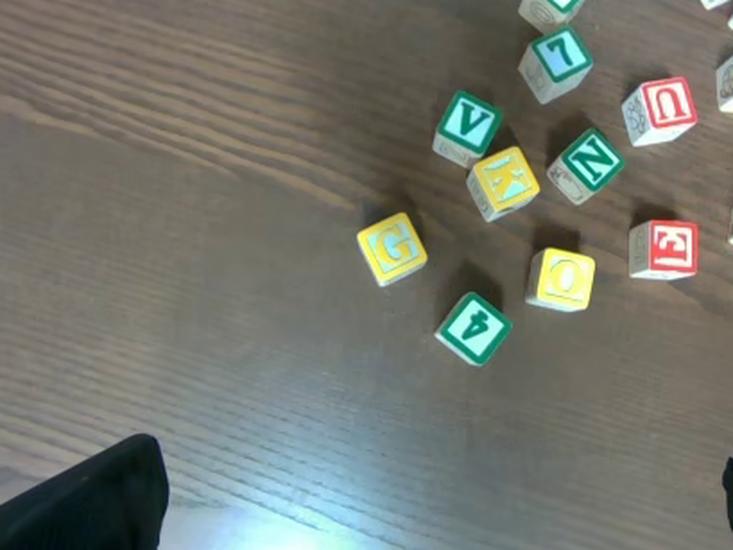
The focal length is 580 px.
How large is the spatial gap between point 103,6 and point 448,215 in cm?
24.9

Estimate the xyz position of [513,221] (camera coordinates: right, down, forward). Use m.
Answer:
(0.091, -0.033, 0.350)

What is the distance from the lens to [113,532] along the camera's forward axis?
0.091 metres

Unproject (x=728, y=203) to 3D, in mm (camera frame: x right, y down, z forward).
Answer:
(233, -46, 348)

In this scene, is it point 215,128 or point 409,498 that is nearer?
point 409,498

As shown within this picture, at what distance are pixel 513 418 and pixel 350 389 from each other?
97 mm

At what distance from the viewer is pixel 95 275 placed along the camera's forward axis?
354 mm

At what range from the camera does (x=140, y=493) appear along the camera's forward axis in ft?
0.319

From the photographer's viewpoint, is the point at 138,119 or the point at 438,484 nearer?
the point at 438,484

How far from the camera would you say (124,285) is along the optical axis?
353 mm

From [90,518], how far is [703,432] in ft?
1.145

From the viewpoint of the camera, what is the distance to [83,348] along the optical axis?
34.9 cm

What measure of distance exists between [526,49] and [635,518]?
0.976 feet

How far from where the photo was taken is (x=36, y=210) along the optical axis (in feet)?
1.181

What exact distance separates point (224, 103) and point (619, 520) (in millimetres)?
343

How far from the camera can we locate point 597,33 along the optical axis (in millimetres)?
365

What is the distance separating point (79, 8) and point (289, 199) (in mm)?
176

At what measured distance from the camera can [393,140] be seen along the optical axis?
0.359 meters

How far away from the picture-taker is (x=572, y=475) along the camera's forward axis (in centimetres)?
33.0

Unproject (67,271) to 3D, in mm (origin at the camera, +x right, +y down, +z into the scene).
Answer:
(-169, -2, 355)
